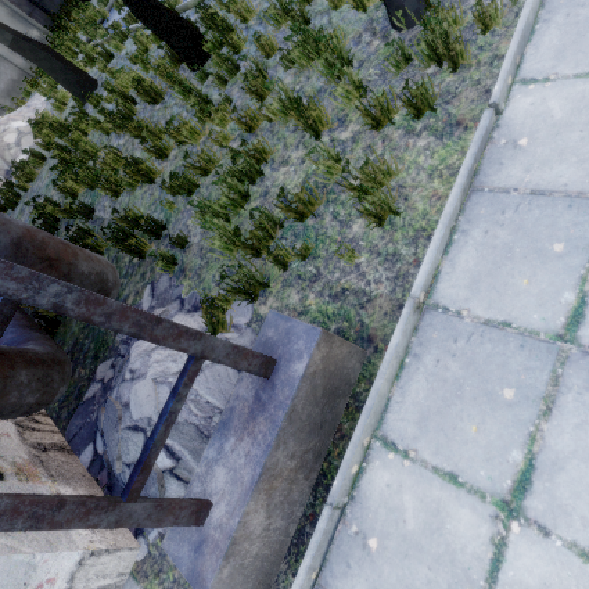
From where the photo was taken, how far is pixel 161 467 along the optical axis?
4.09 metres

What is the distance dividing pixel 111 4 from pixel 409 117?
15.0 meters

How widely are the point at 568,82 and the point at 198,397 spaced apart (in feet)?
13.0

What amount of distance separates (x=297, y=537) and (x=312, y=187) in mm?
2908

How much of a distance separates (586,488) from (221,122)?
5.91 metres

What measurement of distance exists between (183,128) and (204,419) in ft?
14.3

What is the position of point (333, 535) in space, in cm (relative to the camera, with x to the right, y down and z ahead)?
(28, 160, 305)

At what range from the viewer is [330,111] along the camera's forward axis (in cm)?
487

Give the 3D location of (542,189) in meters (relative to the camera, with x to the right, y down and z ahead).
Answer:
(1.75, -0.74, 2.88)

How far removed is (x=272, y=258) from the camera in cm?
417

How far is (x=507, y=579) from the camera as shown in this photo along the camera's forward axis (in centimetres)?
229

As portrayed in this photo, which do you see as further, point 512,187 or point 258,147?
point 258,147

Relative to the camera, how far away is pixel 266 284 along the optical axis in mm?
4379

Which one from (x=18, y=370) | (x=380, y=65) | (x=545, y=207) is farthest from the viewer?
(x=380, y=65)

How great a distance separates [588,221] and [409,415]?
5.67 ft

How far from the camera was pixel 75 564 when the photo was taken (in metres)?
3.93

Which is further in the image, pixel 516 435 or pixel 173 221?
pixel 173 221

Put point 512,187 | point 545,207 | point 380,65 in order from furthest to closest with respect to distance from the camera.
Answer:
point 380,65
point 512,187
point 545,207

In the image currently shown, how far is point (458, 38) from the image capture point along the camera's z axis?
3661 millimetres

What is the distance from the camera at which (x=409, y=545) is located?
8.86ft

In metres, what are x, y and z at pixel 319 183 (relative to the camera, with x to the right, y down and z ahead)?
(0.28, -1.16, 4.53)

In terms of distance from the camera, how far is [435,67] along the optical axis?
4.02 metres

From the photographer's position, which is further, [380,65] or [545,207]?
[380,65]
